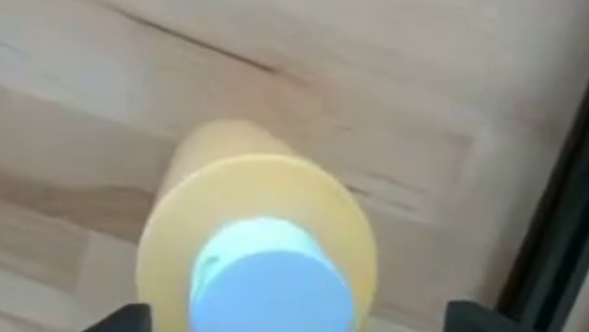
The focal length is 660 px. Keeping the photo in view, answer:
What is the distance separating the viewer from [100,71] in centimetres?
25.1

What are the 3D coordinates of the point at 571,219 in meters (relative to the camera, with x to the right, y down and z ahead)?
(0.111, 0.022, 0.271)

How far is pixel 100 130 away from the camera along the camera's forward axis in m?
0.253

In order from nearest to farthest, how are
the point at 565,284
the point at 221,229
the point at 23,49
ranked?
the point at 221,229
the point at 23,49
the point at 565,284

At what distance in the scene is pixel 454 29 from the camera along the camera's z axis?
0.885 ft

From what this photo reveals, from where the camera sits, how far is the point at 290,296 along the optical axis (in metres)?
0.104

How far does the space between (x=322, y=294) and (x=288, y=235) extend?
12mm

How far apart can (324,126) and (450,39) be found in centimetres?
6.0

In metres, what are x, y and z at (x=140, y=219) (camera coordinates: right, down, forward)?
(-0.062, 0.022, 0.260)

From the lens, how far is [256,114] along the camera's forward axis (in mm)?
262

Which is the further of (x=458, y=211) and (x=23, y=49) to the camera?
(x=458, y=211)

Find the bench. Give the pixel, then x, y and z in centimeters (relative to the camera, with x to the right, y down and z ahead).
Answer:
(116,7), at (-6.7, -5.9, 24.9)

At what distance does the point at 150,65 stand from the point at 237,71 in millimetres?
33

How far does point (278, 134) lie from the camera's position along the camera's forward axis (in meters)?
0.265

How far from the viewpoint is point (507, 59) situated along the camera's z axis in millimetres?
275

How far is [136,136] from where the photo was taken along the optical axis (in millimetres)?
256

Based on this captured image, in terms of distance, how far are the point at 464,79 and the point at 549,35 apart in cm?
3.9

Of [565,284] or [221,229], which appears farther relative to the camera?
[565,284]
